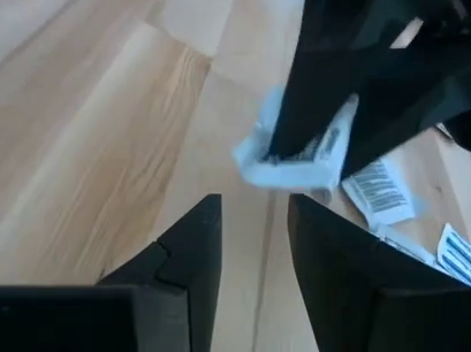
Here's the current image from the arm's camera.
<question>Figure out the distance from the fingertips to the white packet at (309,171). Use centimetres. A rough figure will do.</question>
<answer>I'd put it at 2 cm.</answer>
